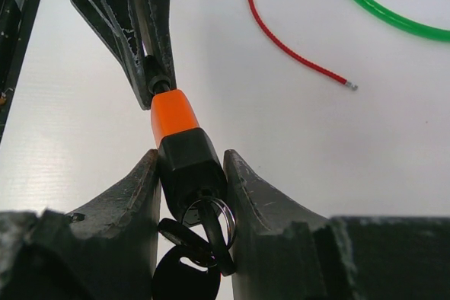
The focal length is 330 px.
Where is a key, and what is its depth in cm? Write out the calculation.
Position in the image: (180, 282)
Endpoints: (154, 272), (219, 272)
Span in pixels = 219 − 154 = 65 px
Physical span ≈ 2.1 cm
Distance from the camera = focal length × physical span ÷ span in pixels = 330 × 2.1 ÷ 65 = 10.7 cm
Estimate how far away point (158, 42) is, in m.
0.153
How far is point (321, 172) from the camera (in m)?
0.295
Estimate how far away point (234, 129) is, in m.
0.309
